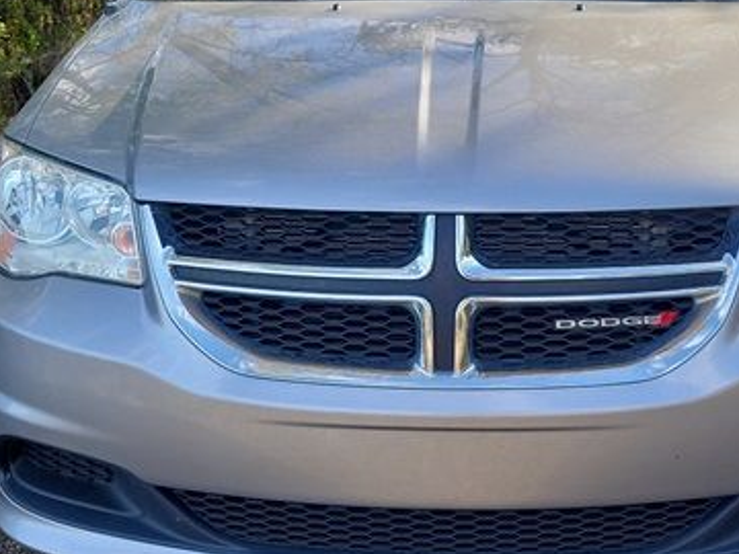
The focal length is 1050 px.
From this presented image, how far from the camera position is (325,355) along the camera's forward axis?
191 centimetres

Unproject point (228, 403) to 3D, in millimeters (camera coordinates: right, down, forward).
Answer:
(-242, 218, 1878)

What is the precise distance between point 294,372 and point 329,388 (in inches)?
3.0

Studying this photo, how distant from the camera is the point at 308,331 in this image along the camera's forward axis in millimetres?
1915

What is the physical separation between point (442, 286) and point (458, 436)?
26cm

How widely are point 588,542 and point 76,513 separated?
38.2 inches

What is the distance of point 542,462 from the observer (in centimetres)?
183

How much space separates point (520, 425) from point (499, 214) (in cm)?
37

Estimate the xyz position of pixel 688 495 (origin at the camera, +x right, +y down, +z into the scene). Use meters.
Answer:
(0.57, 0.39, 1.86)

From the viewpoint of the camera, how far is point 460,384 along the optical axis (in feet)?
6.02

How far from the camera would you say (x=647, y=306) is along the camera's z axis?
6.07 feet

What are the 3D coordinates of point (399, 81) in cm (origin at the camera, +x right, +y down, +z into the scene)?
(6, -41, 218)

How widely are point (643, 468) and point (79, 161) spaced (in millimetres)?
1215

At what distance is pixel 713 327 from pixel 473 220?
465 mm

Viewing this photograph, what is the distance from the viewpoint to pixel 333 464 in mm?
1878

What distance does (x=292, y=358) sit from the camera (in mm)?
1912

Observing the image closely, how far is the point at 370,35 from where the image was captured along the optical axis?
243cm

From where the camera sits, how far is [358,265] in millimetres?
1875
